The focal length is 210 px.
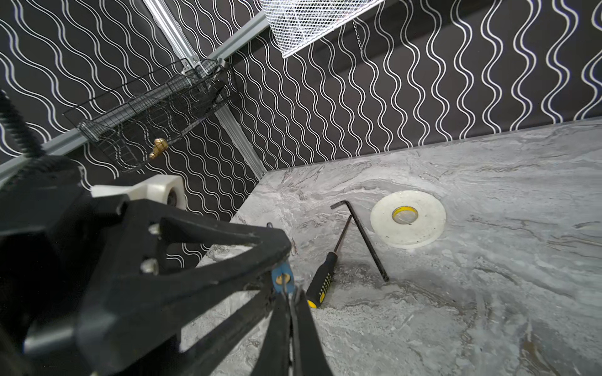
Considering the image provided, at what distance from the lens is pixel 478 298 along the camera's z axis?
253 millimetres

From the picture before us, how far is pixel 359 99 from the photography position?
546mm

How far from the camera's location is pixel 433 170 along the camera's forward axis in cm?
43.1

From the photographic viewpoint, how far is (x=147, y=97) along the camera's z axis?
22.16 inches

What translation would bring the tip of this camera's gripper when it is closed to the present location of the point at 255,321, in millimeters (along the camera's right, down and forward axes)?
(-17, 16, 13)

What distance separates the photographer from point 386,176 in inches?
19.00

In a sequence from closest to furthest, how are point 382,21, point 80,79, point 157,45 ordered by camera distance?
point 382,21
point 80,79
point 157,45

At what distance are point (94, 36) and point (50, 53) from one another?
0.100m

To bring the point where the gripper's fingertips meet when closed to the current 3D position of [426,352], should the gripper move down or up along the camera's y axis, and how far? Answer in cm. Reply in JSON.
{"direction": "down", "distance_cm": 13.1}

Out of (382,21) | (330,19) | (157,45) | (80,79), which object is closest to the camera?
(330,19)

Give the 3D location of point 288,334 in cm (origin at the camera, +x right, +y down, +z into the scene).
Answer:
(-0.1, 4.6, 6.9)

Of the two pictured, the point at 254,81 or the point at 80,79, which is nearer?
the point at 80,79

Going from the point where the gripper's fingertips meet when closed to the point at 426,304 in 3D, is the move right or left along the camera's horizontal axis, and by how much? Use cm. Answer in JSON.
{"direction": "right", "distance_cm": 17.7}

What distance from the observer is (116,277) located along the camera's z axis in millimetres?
64

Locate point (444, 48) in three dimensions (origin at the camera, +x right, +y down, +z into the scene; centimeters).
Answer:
(30.2, -24.8, 41.2)

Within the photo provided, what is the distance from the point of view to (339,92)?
0.559 metres

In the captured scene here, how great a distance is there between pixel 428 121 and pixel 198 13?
2.199 ft

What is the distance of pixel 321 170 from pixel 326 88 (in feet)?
0.705

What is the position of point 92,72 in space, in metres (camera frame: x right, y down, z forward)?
(-0.459, -0.241, 0.488)

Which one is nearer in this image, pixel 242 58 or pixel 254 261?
pixel 254 261

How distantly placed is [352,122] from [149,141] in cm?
56.1

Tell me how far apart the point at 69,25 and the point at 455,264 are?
852mm

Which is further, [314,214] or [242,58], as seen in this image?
[242,58]

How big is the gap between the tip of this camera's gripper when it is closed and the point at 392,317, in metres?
0.259

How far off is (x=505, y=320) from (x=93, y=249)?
14.24 inches

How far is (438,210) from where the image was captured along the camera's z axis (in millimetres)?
350

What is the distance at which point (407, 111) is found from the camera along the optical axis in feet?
1.672
